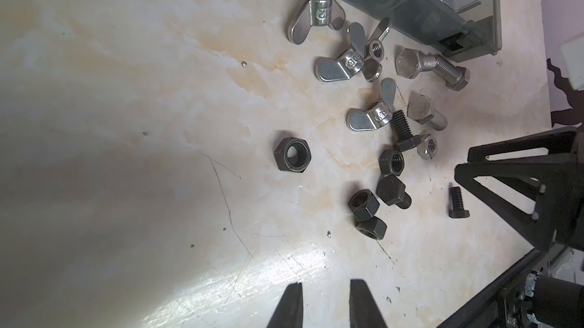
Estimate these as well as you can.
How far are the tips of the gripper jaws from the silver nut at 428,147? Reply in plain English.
The gap from the gripper tips to the silver nut at 428,147 is around 20.5 cm.
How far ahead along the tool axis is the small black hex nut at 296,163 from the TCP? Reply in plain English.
The gripper's remaining advance to be level with the small black hex nut at 296,163 is 8.4 cm.
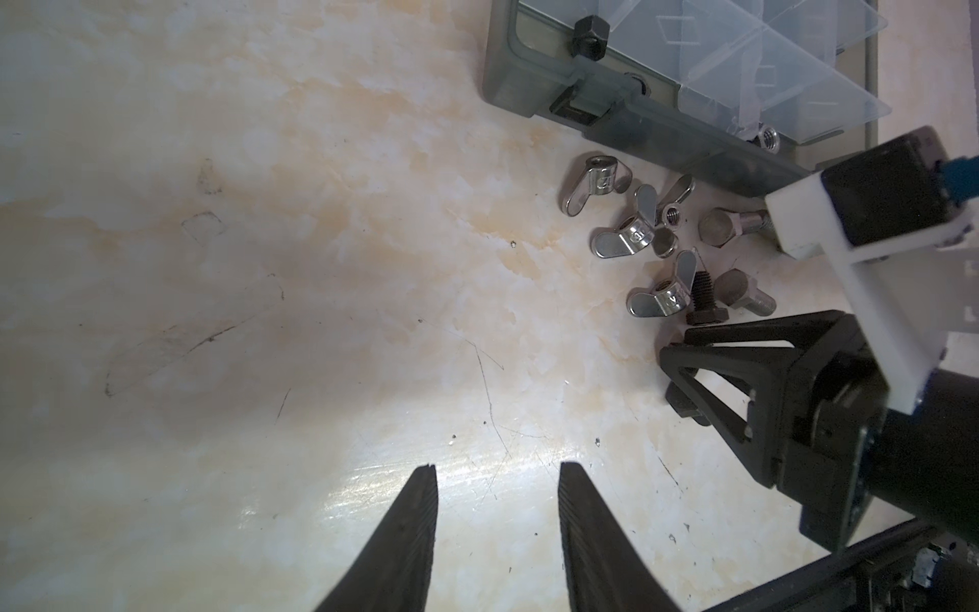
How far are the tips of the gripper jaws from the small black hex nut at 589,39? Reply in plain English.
The gap from the gripper tips to the small black hex nut at 589,39 is around 22.2 cm.
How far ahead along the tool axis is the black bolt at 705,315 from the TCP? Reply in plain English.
The gripper's remaining advance to be level with the black bolt at 705,315 is 13.3 cm.
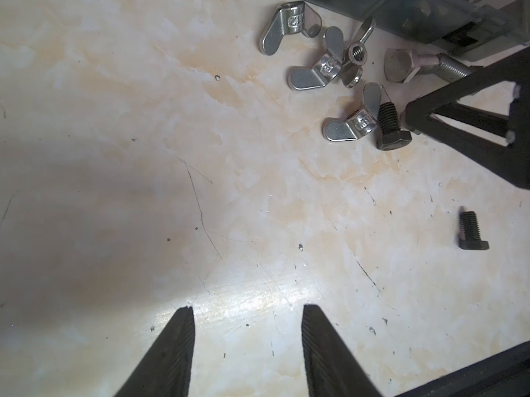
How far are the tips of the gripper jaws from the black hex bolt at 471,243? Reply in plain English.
The gap from the gripper tips to the black hex bolt at 471,243 is around 24.9 cm.
